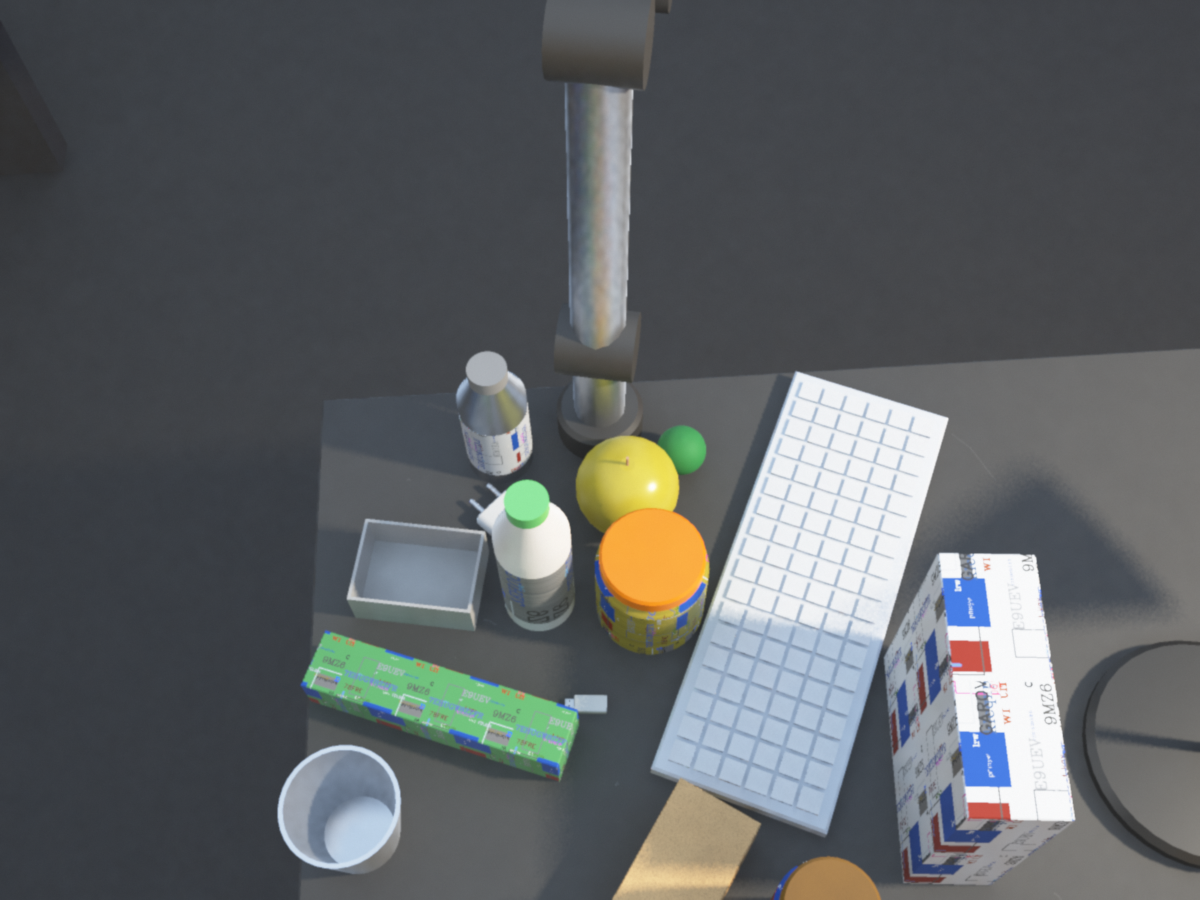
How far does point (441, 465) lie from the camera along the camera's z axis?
1064 millimetres

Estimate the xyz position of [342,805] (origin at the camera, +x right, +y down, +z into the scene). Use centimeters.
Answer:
(-18.4, 25.3, 92.7)

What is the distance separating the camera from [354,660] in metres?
0.94

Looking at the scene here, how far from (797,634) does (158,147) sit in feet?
5.46

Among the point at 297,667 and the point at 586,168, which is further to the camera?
the point at 297,667

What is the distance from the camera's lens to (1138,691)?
94.5 cm

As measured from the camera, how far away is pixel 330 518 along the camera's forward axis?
104.2 cm

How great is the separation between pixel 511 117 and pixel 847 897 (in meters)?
1.72

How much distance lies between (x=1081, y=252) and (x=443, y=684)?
59.94 inches

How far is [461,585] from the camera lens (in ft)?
3.31

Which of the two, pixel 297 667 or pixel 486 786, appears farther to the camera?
pixel 297 667

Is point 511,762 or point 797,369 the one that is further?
point 797,369

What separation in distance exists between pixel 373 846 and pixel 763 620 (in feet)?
1.07

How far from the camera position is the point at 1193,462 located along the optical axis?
1.06m

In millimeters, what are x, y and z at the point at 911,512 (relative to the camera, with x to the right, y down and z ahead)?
(245, 49, 1022)

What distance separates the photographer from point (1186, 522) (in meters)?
1.03

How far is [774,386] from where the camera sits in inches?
43.15
